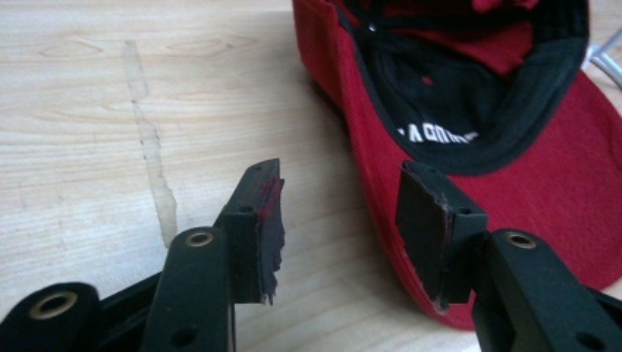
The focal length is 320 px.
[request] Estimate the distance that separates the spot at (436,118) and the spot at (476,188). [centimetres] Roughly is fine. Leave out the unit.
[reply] 5
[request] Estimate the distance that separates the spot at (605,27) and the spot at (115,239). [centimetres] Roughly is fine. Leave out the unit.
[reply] 55
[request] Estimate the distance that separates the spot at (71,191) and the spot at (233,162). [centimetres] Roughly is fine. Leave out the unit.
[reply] 7
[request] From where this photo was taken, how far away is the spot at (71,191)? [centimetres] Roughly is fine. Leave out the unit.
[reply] 14
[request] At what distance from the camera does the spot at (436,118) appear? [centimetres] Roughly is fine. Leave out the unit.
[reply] 21
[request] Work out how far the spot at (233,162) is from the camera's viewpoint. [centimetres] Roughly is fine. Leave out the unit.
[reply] 17
